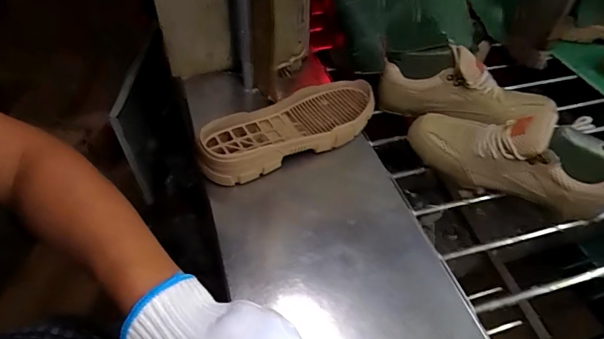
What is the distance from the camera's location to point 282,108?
23.42 inches

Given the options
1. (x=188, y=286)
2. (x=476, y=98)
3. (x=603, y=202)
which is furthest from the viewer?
(x=476, y=98)

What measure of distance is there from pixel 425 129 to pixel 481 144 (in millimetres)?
78

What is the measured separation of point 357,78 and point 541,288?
1.246 feet

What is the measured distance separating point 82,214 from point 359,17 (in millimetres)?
477

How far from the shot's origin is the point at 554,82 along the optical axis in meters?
0.76

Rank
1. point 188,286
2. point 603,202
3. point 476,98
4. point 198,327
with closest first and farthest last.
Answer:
point 198,327
point 188,286
point 603,202
point 476,98

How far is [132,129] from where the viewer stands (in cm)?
101.3

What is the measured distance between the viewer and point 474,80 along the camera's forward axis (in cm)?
59.2

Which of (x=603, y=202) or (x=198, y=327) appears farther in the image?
(x=603, y=202)

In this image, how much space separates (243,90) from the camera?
657 millimetres

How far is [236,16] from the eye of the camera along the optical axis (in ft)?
1.92

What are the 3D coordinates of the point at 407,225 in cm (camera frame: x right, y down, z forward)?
(12.9, 6.9, 50.9)

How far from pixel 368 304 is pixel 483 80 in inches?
14.87

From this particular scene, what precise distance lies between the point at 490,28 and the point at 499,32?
1.9cm

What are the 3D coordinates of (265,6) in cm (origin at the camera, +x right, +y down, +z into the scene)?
(-4.8, -21.2, 53.7)

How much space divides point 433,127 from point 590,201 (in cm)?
21.1

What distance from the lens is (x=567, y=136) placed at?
0.50 m

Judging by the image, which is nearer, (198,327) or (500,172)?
(198,327)

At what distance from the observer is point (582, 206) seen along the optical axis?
52.1cm

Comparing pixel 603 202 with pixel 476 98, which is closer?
pixel 603 202

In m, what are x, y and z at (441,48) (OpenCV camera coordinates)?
(0.207, -0.180, 0.615)

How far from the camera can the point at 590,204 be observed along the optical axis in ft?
1.69
